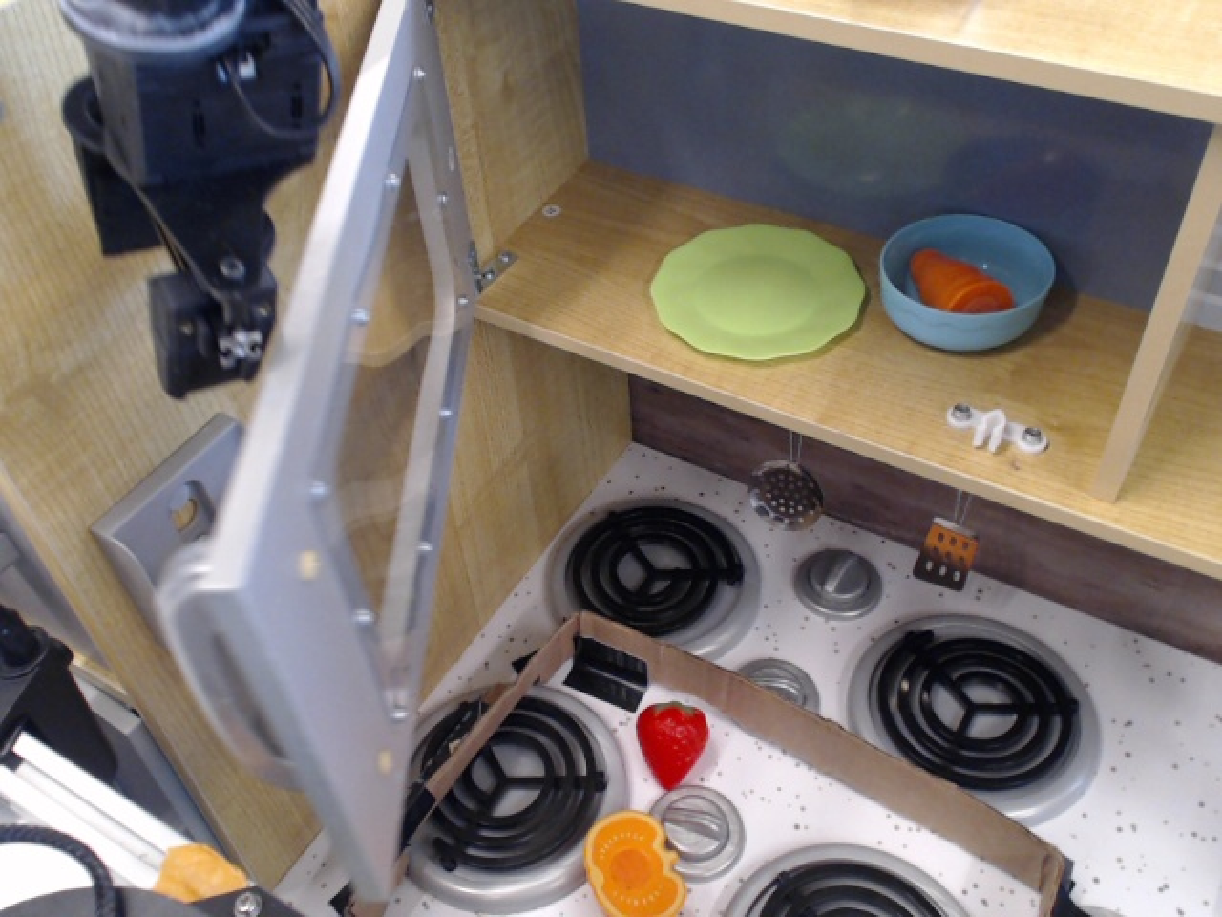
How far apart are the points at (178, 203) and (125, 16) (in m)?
0.047
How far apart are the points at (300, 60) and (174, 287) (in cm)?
6.3
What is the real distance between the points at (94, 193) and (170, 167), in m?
0.062
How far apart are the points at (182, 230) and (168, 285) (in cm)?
1.6
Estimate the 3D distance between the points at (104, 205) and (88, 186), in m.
0.009
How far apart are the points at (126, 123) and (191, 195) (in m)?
0.022
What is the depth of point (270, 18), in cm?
25.9
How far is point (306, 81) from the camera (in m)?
0.278
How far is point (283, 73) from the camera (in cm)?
27.3
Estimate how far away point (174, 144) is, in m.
0.274
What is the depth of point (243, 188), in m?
0.287
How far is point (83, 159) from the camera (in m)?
0.315
